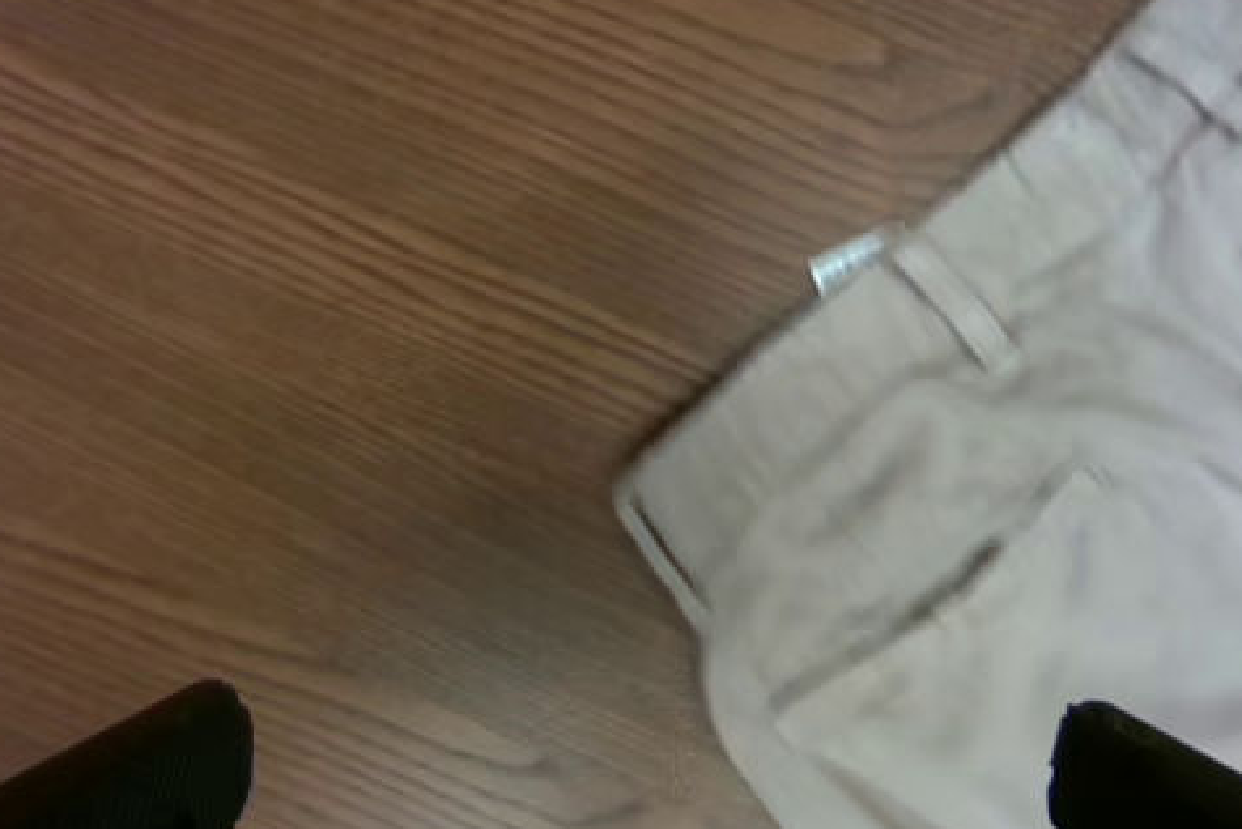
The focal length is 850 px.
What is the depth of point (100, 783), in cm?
7.1
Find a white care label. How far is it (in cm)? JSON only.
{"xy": [853, 252], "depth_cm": 29.6}
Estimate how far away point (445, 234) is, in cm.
30.5
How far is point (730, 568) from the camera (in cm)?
30.8
